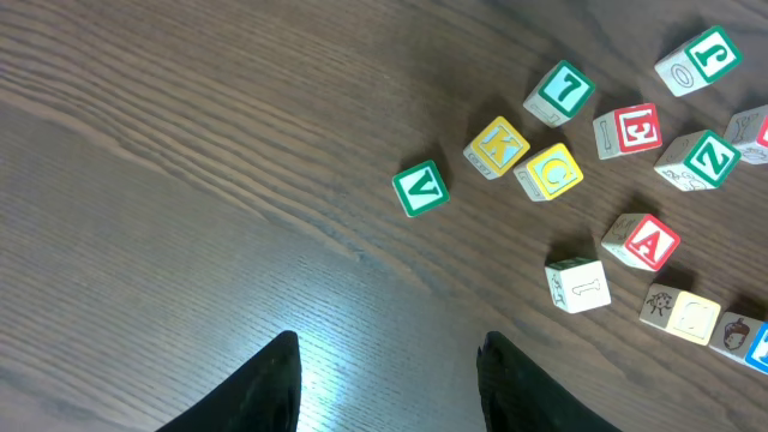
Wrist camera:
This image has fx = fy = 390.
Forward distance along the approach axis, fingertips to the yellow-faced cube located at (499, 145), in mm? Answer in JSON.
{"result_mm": 185}
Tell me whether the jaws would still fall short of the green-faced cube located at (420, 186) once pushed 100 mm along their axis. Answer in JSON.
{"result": true}
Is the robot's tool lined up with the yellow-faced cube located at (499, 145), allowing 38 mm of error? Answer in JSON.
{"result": false}
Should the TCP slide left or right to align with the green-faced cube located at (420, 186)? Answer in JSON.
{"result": "right"}
